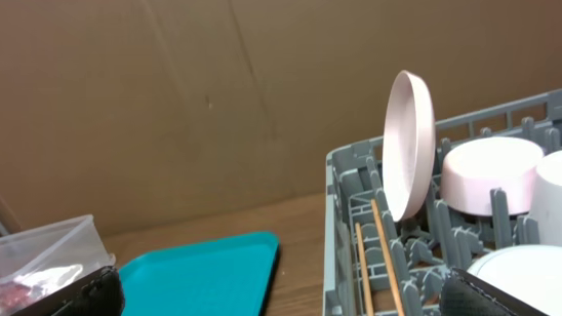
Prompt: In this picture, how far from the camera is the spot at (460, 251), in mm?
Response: The depth is 277 mm.

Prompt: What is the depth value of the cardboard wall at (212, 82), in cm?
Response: Looks like 61.5 cm.

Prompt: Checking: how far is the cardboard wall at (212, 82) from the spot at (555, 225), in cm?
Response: It comes to 52.9 cm.

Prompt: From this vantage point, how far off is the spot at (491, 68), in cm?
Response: 53.2 cm, roughly.

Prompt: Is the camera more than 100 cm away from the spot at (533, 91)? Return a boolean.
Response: False

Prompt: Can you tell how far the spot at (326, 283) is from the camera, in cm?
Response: Roughly 25.4 cm from the viewpoint.

